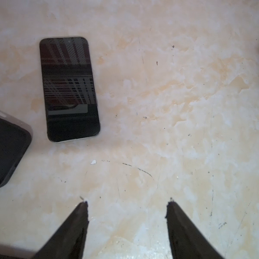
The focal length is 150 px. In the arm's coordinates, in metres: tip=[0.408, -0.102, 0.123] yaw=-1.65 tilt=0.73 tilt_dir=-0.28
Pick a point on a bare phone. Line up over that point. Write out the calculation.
Bare phone: at (69, 89)
Spot straight below the gripper: (112, 188)
Gap right in the image ~ -0.063 m
Gap up in the image ~ 0.127 m
Image right, in the arm's axes = (cos(yaw), sin(yaw)) = (cos(-1.65), sin(-1.65)) = (-0.079, -0.997)
Image up, in the arm's axes = (-sin(yaw), cos(yaw)) = (0.997, -0.079)
Move = gap right * image right + gap up * image up = -0.063 * (-0.079, -0.997) + 0.127 * (0.997, -0.079) = (0.132, 0.053) m
Target = tip + move = (0.408, -0.102) + (0.132, 0.053) = (0.540, -0.049) m
Distance to move = sqrt(0.132**2 + 0.053**2) = 0.142 m
Lined up already (within 0.02 m)? 0.142 >= 0.02, so no
